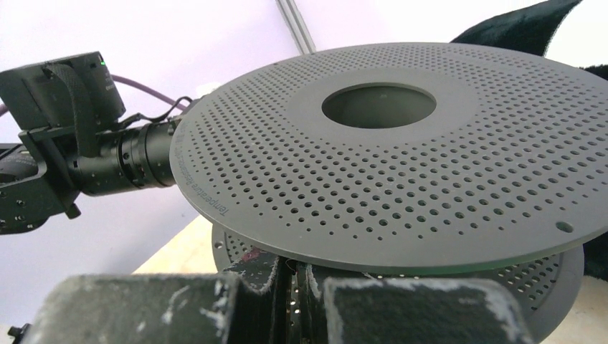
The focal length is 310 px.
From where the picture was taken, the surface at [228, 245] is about 6.7 in away.
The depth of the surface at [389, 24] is 24.5 in.
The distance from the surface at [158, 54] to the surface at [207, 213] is 26.2 in.
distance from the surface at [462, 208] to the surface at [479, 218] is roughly 0.2 in
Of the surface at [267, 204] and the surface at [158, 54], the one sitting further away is the surface at [158, 54].
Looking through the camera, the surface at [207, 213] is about 3.8 in away.
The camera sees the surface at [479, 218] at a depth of 3.2 in.
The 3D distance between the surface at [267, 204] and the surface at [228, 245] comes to 3.4 in.
